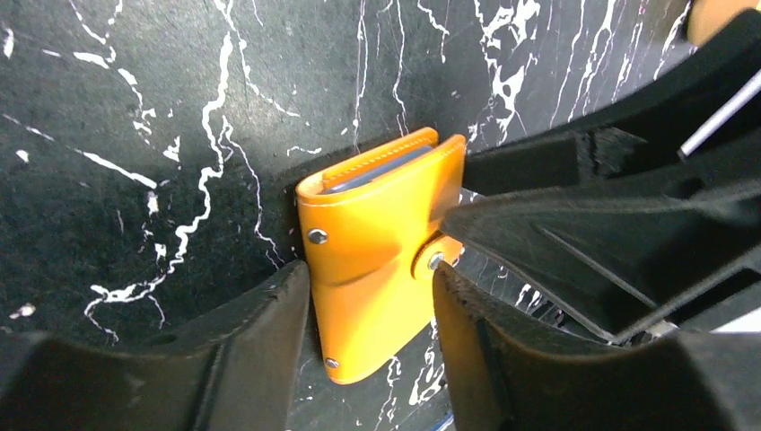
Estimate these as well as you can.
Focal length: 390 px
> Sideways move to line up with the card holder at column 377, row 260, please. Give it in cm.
right 0.4
